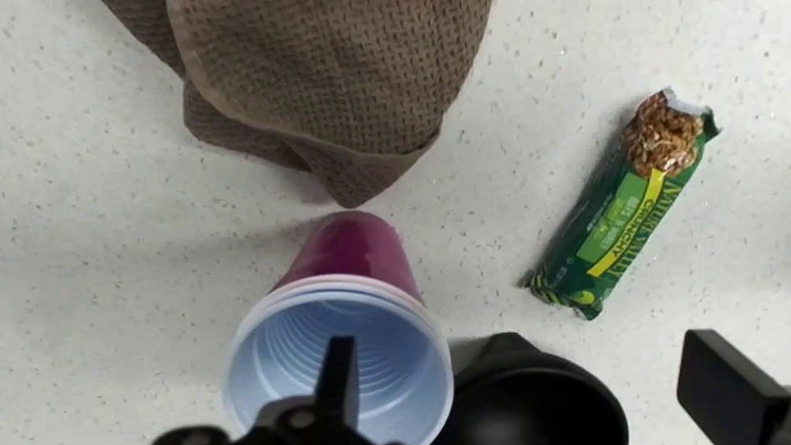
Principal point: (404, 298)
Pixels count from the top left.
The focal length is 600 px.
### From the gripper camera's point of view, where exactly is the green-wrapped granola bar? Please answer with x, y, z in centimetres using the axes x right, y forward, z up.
(12.6, 31.3, 6.6)

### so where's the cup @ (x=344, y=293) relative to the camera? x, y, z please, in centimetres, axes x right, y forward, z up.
(-2.1, 21.4, 0.1)

